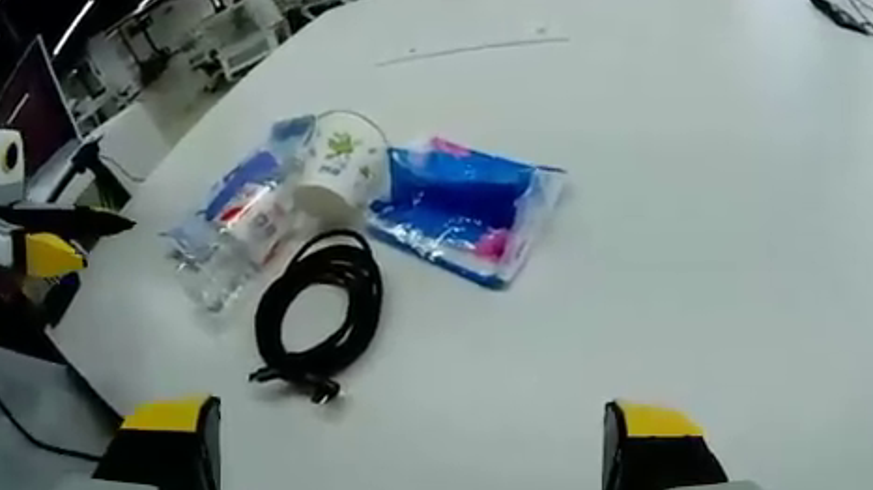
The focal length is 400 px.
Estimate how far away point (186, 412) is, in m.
0.086
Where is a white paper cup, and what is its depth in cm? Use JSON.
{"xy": [344, 159], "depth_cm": 31.7}
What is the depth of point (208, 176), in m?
0.529
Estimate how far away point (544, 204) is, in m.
0.247
